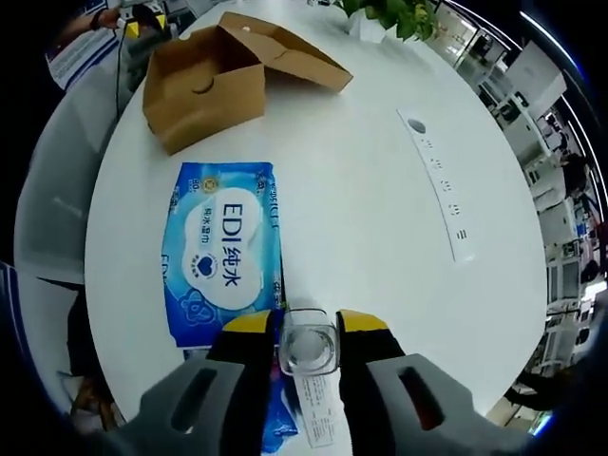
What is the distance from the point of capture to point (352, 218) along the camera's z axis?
229 millimetres

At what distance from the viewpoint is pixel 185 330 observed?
13.3cm

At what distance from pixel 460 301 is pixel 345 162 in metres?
0.265

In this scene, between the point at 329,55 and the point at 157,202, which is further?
the point at 329,55

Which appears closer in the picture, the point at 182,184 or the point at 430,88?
the point at 182,184

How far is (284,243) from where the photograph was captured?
21.2 cm

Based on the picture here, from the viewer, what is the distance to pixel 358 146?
263 millimetres

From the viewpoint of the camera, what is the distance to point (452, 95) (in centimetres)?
39.2

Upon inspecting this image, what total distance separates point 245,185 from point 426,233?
0.761ft

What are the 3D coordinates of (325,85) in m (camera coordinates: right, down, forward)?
(0.031, -0.216, 0.253)

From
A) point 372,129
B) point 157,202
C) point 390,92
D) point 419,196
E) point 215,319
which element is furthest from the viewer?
point 390,92

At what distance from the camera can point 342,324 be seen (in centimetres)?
9.0

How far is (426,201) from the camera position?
0.822 ft

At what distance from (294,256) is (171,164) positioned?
210mm

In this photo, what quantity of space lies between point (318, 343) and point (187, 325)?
0.408ft

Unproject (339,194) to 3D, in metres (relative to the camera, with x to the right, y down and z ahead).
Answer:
(0.042, -0.037, 0.236)

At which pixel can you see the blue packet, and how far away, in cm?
(222,252), 16.1 cm

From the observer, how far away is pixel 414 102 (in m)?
0.328
